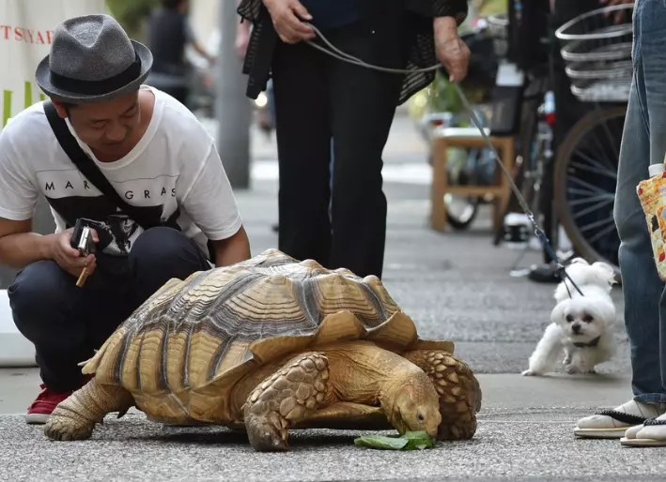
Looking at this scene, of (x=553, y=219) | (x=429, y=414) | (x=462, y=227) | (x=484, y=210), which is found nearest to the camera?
(x=429, y=414)

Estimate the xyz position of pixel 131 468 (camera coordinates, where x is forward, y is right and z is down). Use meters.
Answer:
(5.75, -0.49, 0.55)

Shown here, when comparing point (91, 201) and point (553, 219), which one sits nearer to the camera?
point (91, 201)

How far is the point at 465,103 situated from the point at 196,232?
1579mm

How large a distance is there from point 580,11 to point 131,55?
21.7 ft

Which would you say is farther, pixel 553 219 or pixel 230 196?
pixel 553 219

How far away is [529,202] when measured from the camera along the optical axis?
618 inches

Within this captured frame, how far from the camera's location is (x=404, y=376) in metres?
6.07

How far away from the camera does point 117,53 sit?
7.03 meters

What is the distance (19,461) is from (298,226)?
9.02ft

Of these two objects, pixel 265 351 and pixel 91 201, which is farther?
pixel 91 201

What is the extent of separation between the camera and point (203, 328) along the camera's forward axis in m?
6.39

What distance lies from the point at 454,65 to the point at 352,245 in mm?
733

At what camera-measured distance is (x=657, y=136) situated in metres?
6.30

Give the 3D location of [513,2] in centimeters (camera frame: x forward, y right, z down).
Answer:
(1408, 106, -141)

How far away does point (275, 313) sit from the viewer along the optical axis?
247 inches

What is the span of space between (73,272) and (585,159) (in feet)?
22.3

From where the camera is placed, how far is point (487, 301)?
1290 centimetres

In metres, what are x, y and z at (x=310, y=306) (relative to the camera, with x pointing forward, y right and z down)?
(6.31, -0.06, 0.17)

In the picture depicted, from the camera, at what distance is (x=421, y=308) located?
12.3 metres

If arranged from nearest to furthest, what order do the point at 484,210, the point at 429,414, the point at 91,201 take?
the point at 429,414, the point at 91,201, the point at 484,210

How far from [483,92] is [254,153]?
71.6ft

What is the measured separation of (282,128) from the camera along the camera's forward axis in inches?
338
